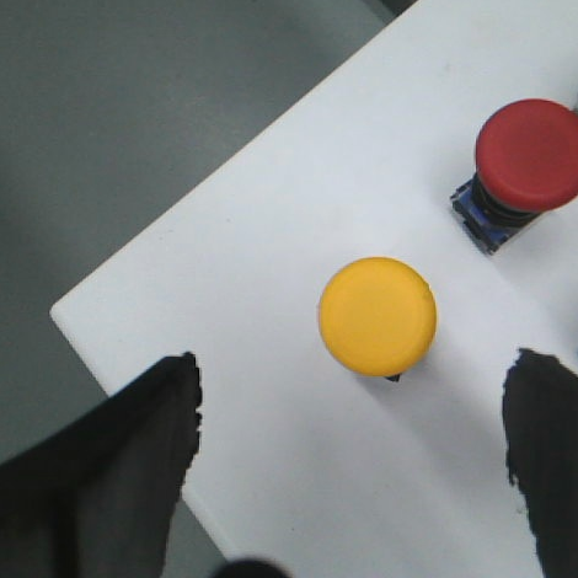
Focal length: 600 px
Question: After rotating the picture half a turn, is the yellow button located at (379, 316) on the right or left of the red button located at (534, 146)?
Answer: right

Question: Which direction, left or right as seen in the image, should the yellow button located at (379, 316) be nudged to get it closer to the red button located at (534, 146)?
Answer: right

